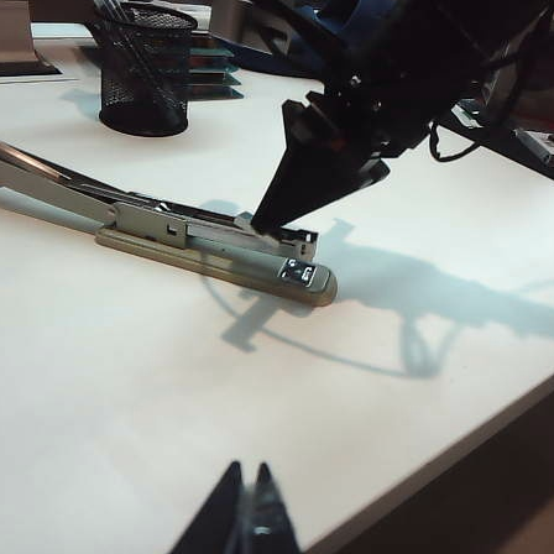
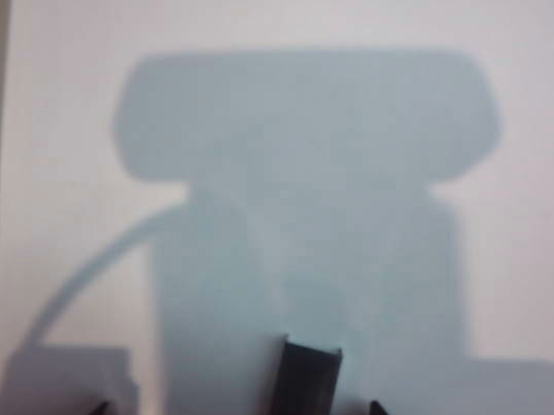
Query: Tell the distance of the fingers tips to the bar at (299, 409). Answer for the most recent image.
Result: 13 millimetres
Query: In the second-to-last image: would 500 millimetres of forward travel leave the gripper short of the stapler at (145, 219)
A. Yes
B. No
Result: B
